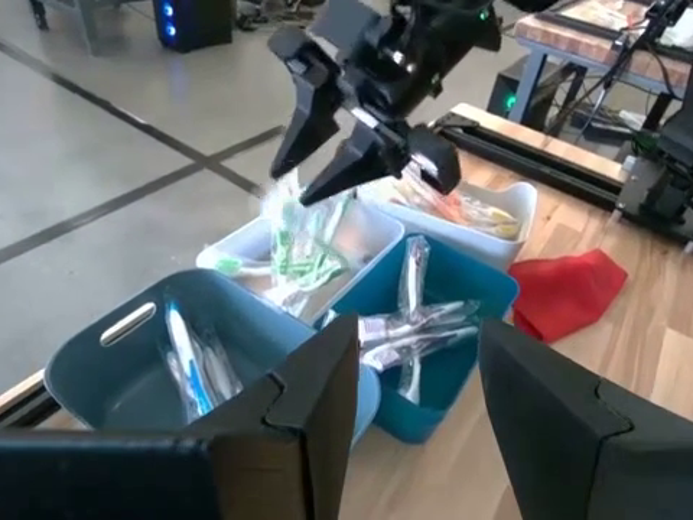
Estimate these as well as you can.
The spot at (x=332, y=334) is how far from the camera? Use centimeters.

From the lens, the spot at (x=332, y=334) is about 9.5cm away.

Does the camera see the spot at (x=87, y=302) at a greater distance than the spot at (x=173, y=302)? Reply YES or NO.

YES.

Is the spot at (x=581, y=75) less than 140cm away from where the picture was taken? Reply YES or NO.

NO.

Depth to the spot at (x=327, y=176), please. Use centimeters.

From where the picture was taken, the spot at (x=327, y=176) is about 34.6cm away.

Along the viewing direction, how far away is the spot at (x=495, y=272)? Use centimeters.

The camera sees the spot at (x=495, y=272) at a depth of 45.3cm.

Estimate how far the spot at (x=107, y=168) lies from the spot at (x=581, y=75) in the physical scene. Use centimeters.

The distance separating the spot at (x=581, y=75) and the spot at (x=107, y=168) is roughly 253.8cm.

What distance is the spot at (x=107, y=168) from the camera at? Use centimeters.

From where the picture was taken, the spot at (x=107, y=168) is about 215.5cm away.

